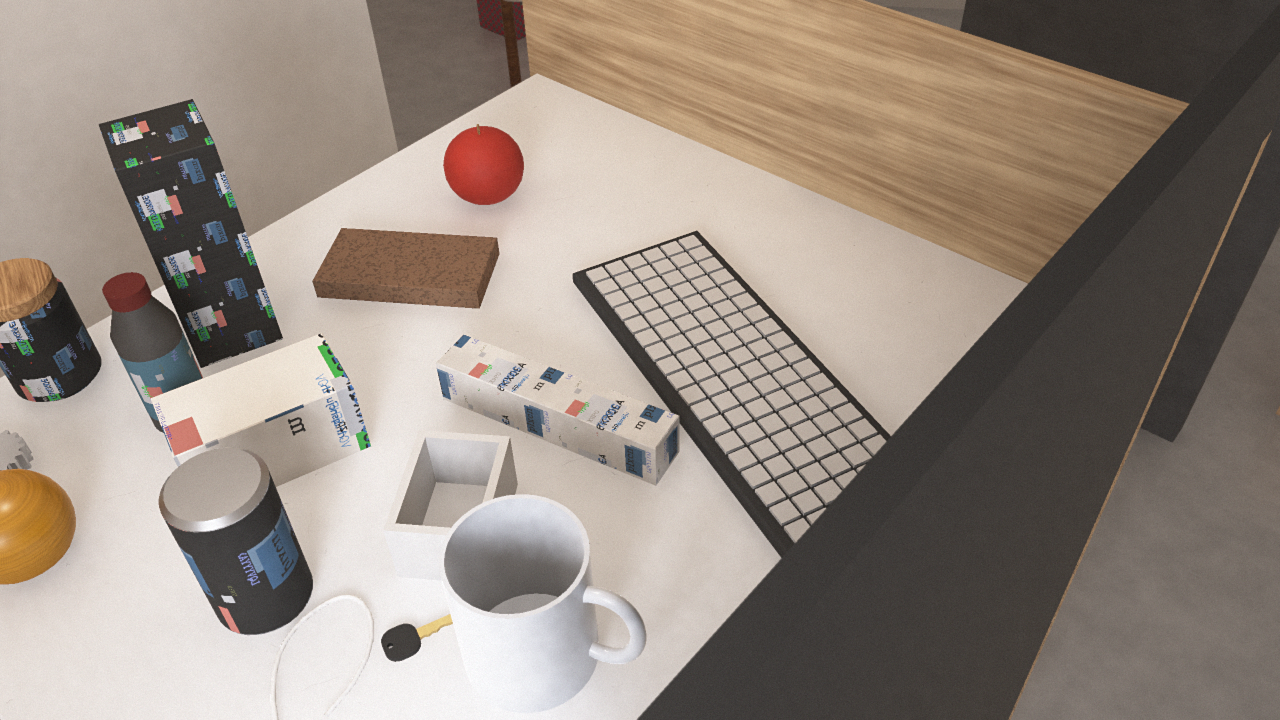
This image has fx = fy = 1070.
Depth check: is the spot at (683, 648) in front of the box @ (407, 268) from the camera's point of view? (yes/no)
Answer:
Yes.
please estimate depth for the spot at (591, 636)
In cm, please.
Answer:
66.4 cm.
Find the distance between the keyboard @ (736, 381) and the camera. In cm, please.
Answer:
85.3 cm.
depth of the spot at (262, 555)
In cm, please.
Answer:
66.7 cm.
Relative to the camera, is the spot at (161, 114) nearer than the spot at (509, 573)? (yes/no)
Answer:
No.
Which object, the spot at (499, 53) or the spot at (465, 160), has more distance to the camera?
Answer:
The spot at (499, 53).
